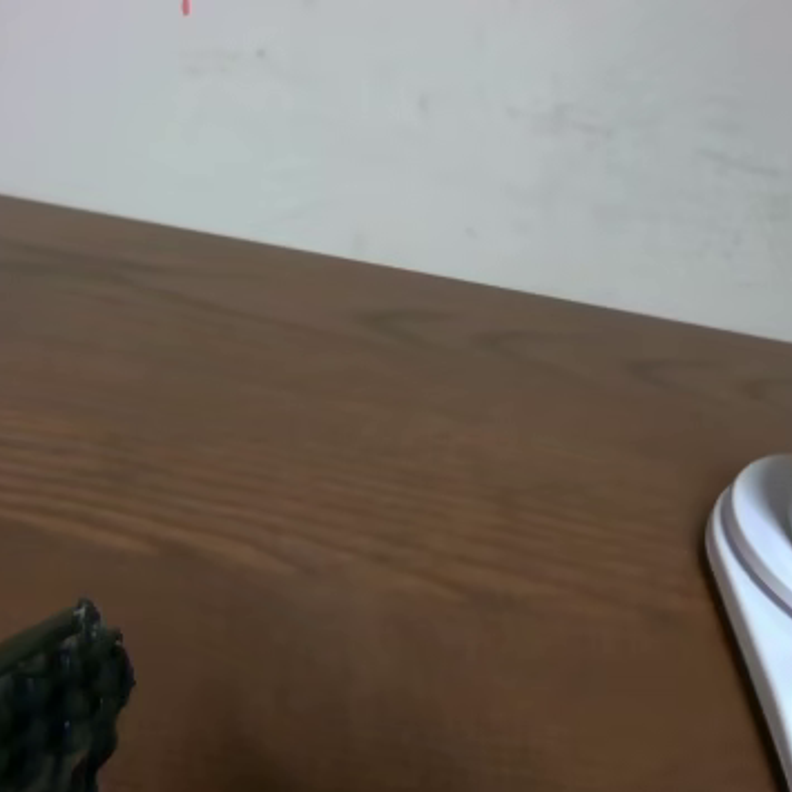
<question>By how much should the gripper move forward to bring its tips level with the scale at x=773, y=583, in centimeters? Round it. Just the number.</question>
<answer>18</answer>
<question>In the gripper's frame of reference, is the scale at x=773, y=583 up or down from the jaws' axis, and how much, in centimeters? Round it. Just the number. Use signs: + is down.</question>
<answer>14</answer>
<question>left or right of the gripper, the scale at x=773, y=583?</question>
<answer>right</answer>
